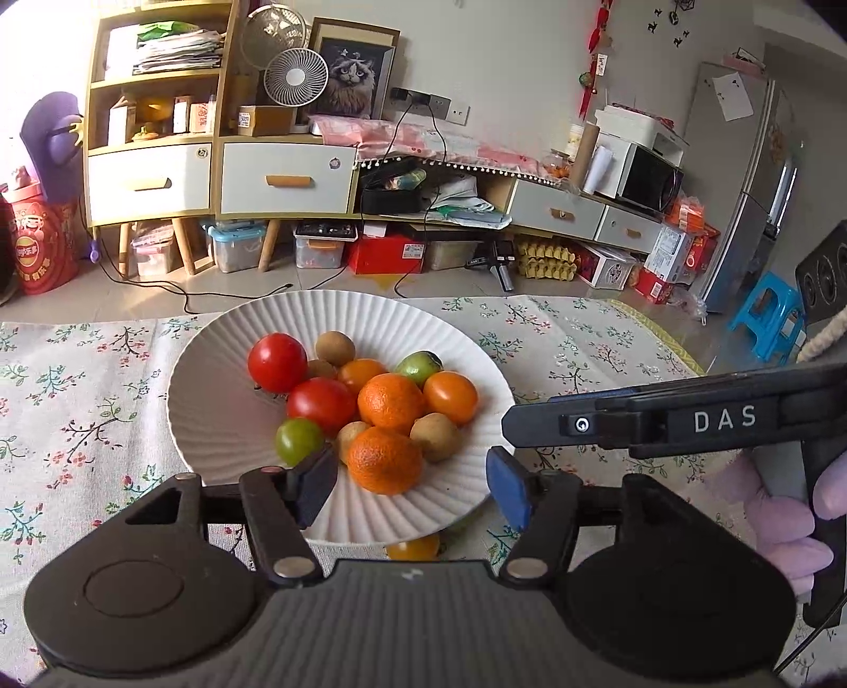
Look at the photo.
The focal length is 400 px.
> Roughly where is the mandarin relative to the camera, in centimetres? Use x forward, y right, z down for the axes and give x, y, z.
(17.9, -1.3, 4.5)
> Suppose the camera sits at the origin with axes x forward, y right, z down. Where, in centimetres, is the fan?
(85.6, -32.4, -79.0)
